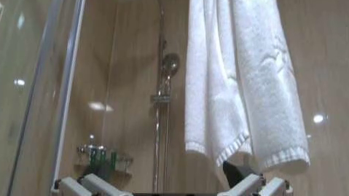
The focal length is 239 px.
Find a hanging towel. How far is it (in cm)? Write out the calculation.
Location: (240, 49)
Opposite edges: (187, 53), (283, 34)
Span in the image = √((283 − 187)² + (53 − 34)²) = 98 px
Real span ≈ 22.2 cm
Depth = focal length × real span / span in the image = 239 × 22.2 / 98 = 54.1 cm
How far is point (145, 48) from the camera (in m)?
1.402
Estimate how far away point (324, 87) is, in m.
1.064
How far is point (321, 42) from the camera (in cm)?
112.9
